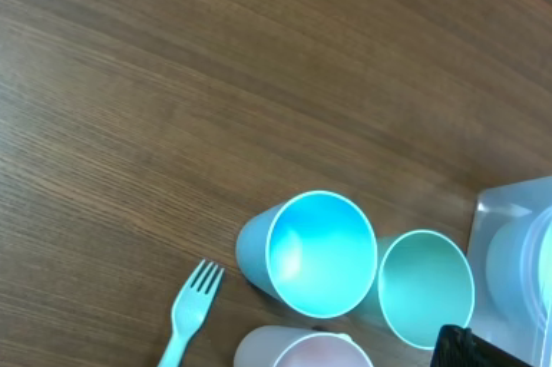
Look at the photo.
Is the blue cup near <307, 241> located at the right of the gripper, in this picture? yes
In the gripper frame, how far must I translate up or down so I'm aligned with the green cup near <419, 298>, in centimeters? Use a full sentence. The up/down offset of the green cup near <419, 298> from the tool axis, in the gripper's own frame, is 15.0 cm down.
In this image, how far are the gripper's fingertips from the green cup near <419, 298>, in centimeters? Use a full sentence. From the end effector fingertips to the green cup near <419, 298> it is 28.7 cm.
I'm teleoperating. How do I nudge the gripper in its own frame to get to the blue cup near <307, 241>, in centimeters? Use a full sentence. Using the gripper's own axes, the move from the fingertips to the blue cup near <307, 241> is 7.2 cm right, 12.3 cm down and 22.7 cm forward.
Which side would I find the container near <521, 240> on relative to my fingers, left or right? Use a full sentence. Relative to the end effector, the container near <521, 240> falls on the right.
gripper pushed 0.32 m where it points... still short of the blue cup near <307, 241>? no
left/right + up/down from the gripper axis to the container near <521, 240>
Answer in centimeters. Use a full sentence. The alignment correction needed for the container near <521, 240> in the gripper frame is 24.0 cm right and 12.5 cm down.
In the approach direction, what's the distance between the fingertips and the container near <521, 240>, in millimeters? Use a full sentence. The forward offset of the container near <521, 240> from the gripper's fingertips along the approach axis is 232 mm.
